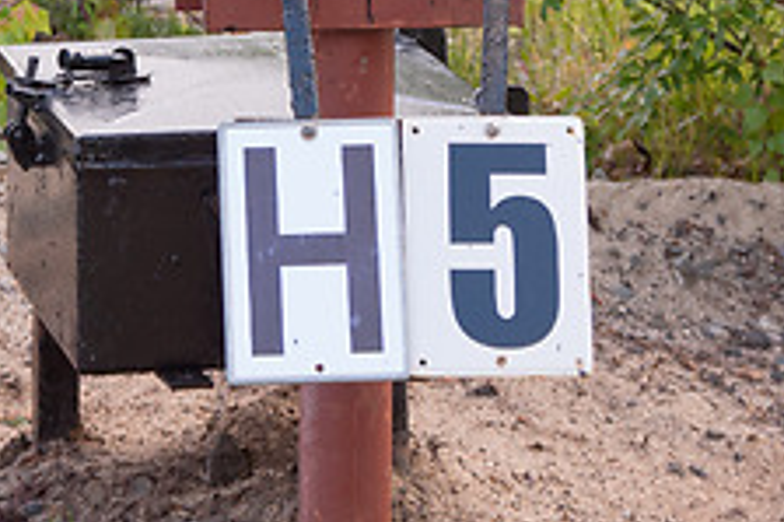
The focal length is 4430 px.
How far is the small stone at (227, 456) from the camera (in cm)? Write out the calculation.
Edges: (226, 431), (226, 487)
Physical span ≈ 9.4 cm
Span in pixels = 487 − 431 = 56 px
Distance from the camera = focal length × physical span / span in pixels = 4430 × 9.4 / 56 = 743.6 cm
